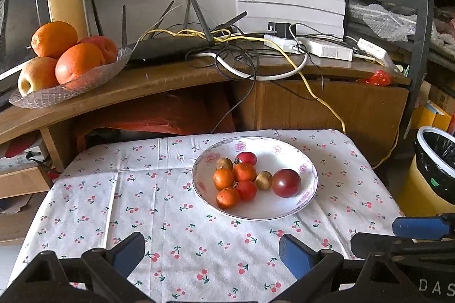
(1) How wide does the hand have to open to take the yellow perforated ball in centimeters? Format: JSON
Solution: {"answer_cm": null}
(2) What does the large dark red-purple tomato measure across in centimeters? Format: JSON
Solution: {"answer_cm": 4.1}
